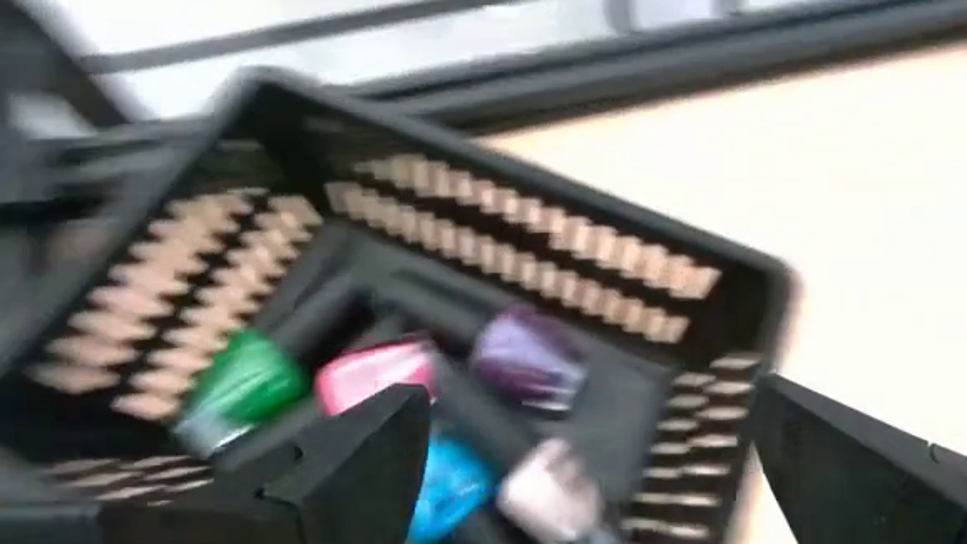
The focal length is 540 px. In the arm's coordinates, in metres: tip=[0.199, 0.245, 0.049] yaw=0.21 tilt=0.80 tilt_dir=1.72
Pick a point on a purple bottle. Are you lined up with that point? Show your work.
Purple bottle: pixel (526, 360)
Where the gripper would land if it went straight down: (564, 443)
Error right in the image: about -0.012 m
Error up in the image: about 0.020 m
Image right, in the arm's axes = (cos(yaw), sin(yaw)) = (cos(0.21), sin(0.21)) = (0.978, 0.208)
Image up, in the arm's axes = (-sin(yaw), cos(yaw)) = (-0.208, 0.978)
Move = error right * image right + error up * image up = -0.012 * (0.978, 0.208) + 0.020 * (-0.208, 0.978) = (-0.016, 0.017) m
Goal = tip + move = (0.199, 0.245) + (-0.016, 0.017) = (0.183, 0.262) m
Length of the move = sqrt((-0.016)^2 + 0.017^2) = 0.023 m
Lined up (within 0.02 m)? 0.023 >= 0.02, so no
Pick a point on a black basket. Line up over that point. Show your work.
Black basket: pixel (303, 156)
Where the gripper would land if it went straight down: (564, 443)
Error right in the image: about -0.082 m
Error up in the image: about 0.083 m
Image right, in the arm's axes = (cos(yaw), sin(yaw)) = (cos(0.21), sin(0.21)) = (0.978, 0.208)
Image up, in the arm's axes = (-sin(yaw), cos(yaw)) = (-0.208, 0.978)
Move = error right * image right + error up * image up = -0.082 * (0.978, 0.208) + 0.083 * (-0.208, 0.978) = (-0.097, 0.064) m
Goal = tip + move = (0.199, 0.245) + (-0.097, 0.064) = (0.102, 0.309) m
Length of the move = sqrt((-0.097)^2 + 0.064^2) = 0.116 m
Already lined up (within 0.02 m)? 0.116 >= 0.02, so no
